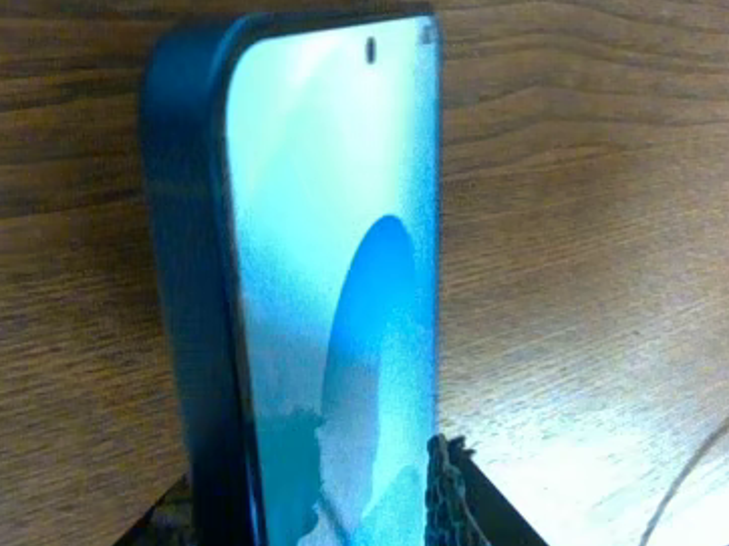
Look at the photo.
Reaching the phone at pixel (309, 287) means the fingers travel zero centimetres to the left, three centimetres up and zero centimetres forward.
